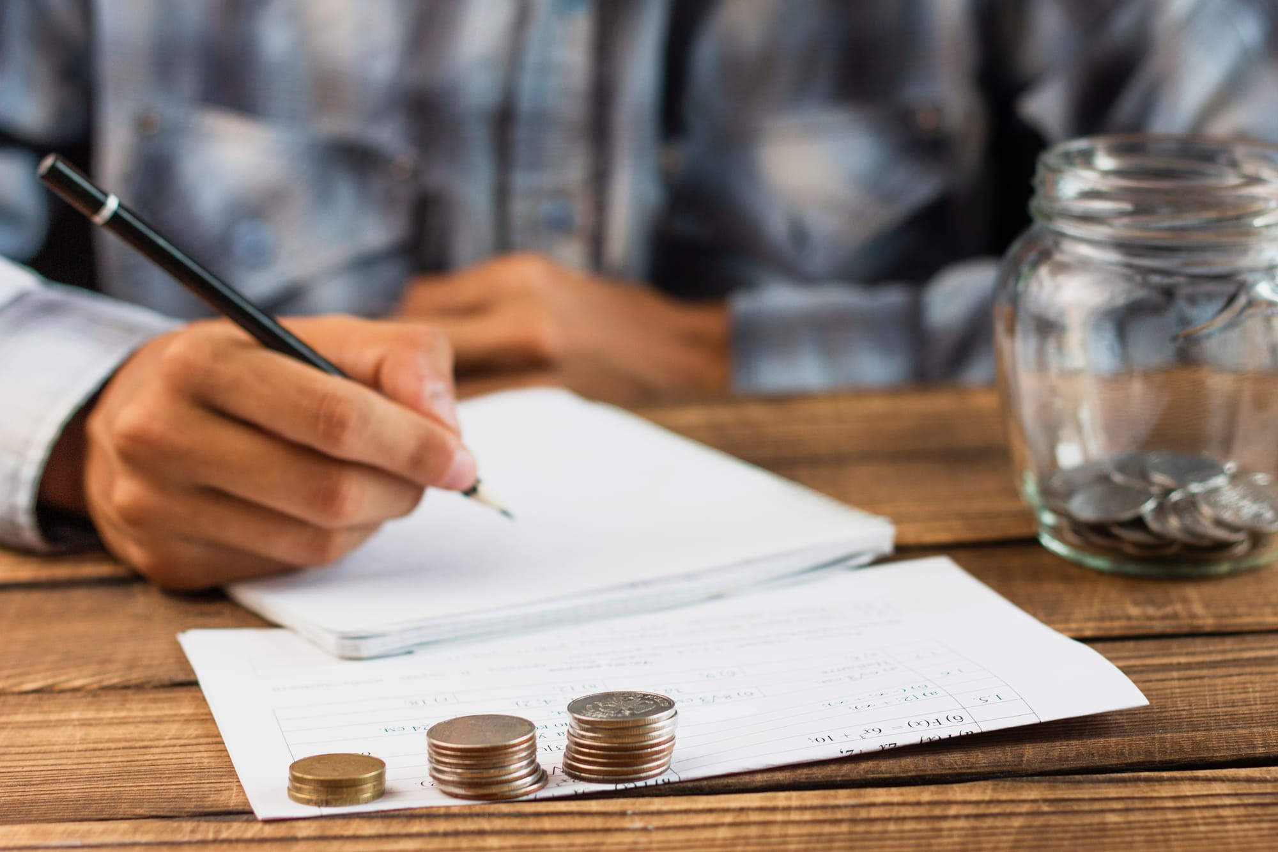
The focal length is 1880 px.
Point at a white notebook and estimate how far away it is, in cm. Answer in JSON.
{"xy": [565, 532], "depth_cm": 49.2}
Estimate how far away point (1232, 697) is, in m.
0.40
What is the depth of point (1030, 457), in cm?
48.9
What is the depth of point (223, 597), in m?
0.47
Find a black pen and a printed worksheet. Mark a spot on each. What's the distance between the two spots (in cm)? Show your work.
Black pen: pixel (190, 273), depth ≈ 44.7 cm
Printed worksheet: pixel (692, 658), depth ≈ 42.1 cm
Difference in the image plane ≈ 14.8 cm
Depth difference = 44.7 − 42.1 = 2.6 cm
Straight-line distance = √(difference in the image plane² + depth difference²) = √(14.8² + 2.6²) = 15.0 cm
